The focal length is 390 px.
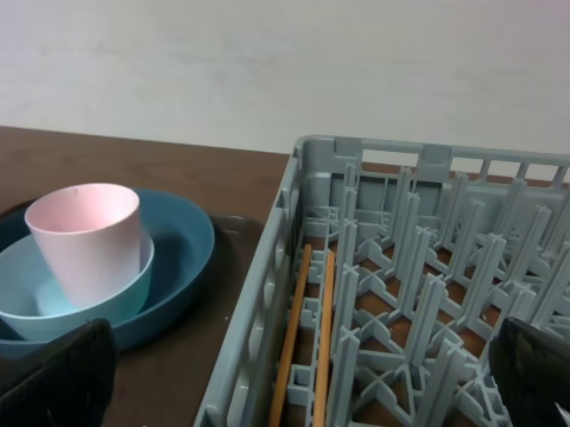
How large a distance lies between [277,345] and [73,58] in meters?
0.585

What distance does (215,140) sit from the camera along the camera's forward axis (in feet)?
2.087

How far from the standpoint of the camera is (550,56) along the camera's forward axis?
0.484m

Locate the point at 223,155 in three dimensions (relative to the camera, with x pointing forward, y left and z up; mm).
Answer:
(611, 96, 91)

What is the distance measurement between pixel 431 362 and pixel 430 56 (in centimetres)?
41.3

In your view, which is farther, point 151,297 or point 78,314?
point 151,297

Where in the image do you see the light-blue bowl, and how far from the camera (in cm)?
(24, 291), 30.2 cm

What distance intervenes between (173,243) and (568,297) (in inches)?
14.60

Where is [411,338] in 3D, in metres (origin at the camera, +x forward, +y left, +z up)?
(0.261, -0.087, -0.086)

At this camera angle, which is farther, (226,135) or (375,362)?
(226,135)

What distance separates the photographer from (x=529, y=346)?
80mm

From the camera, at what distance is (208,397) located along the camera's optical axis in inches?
6.11

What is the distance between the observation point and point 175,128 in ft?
2.099

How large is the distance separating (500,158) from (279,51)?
33.0cm

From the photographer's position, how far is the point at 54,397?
7.5 cm

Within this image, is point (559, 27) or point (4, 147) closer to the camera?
point (559, 27)

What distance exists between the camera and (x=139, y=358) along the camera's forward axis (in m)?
0.283

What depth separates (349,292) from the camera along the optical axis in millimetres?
242
